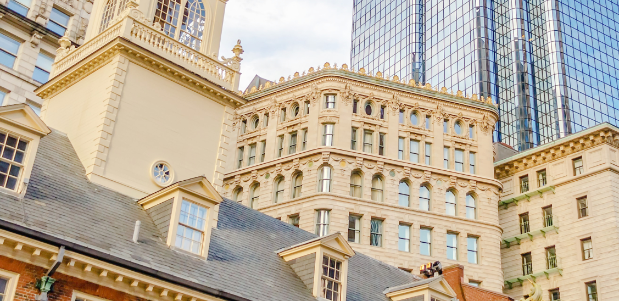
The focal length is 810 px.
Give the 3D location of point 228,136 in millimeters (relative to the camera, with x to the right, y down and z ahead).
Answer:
(-3275, -587, 33513)

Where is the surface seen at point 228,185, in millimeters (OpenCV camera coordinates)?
(-6943, 3004, 71896)

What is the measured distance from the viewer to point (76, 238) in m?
21.8

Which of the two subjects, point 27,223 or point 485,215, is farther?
point 485,215

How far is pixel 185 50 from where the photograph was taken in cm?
3297

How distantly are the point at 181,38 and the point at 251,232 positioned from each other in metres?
8.98

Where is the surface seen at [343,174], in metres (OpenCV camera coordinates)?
(2.78, 1.96, 65.35)

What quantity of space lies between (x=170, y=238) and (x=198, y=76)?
9.08 meters

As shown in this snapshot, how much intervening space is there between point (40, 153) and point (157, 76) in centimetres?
629

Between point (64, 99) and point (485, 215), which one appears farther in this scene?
point (485, 215)

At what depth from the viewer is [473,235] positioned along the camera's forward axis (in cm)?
6535

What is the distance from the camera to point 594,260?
58919 millimetres

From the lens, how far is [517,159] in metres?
68.3

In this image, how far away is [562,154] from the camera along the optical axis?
65.0 metres

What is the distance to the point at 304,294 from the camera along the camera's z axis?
27.1 metres

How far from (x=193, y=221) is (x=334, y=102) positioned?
1691 inches

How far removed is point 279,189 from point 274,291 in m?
42.1

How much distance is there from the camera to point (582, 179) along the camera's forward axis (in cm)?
6248

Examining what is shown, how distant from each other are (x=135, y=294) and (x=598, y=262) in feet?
147

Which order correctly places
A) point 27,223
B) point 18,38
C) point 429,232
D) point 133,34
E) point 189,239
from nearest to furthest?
point 27,223
point 189,239
point 133,34
point 18,38
point 429,232

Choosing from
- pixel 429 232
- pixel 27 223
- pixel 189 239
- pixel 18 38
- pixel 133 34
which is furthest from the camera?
pixel 429 232

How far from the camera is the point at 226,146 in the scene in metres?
32.8
